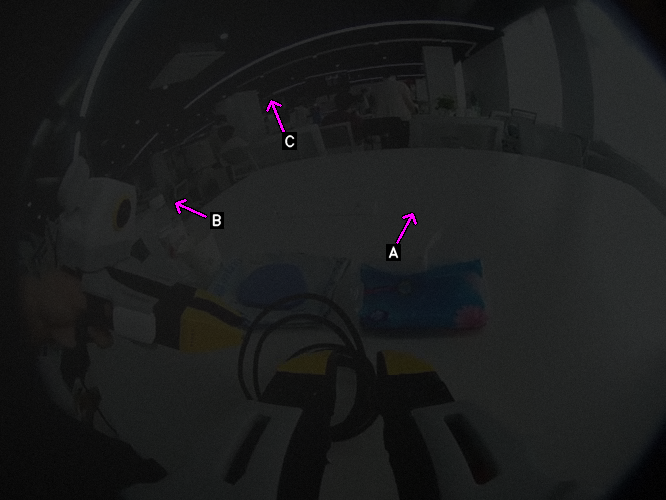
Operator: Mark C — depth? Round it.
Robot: The estimated depth of mark C from the camera is 3.03 m.
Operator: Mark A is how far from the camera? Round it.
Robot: The estimated depth of mark A from the camera is 0.41 m.
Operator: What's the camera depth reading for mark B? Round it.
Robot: From where the picture was taken, mark B is about 3.50 m away.
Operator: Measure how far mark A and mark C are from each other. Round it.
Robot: A string stretched from mark A to mark C would measure 4.01 m.
